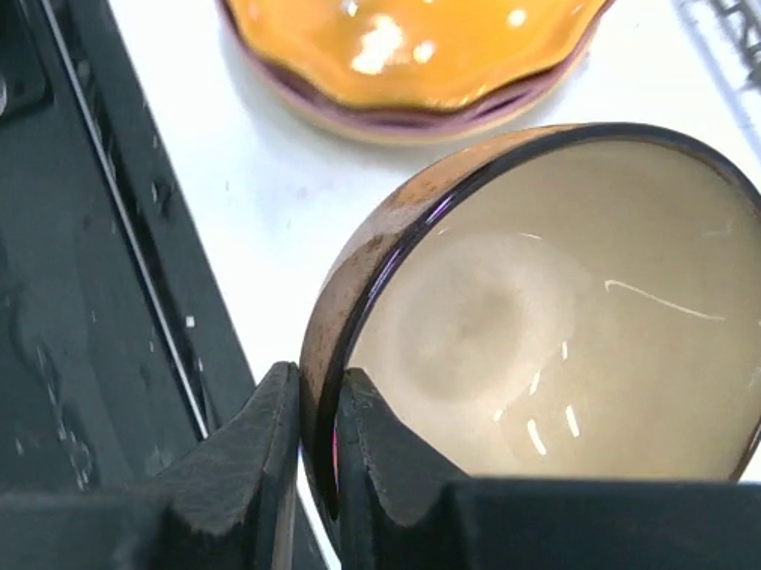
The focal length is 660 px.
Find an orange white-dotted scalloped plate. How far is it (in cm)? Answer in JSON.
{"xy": [408, 21], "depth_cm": 30.6}
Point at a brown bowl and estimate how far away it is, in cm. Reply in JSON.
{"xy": [554, 306], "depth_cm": 20.1}
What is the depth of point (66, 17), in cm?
37.8
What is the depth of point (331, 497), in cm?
13.4
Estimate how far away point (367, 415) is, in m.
0.109
